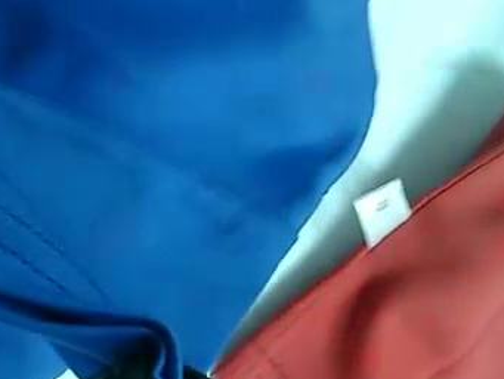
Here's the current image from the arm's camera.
The span of the small white tag from edge to edge is 1.5 centimeters.
The camera sees the small white tag at a depth of 19.7 centimeters.
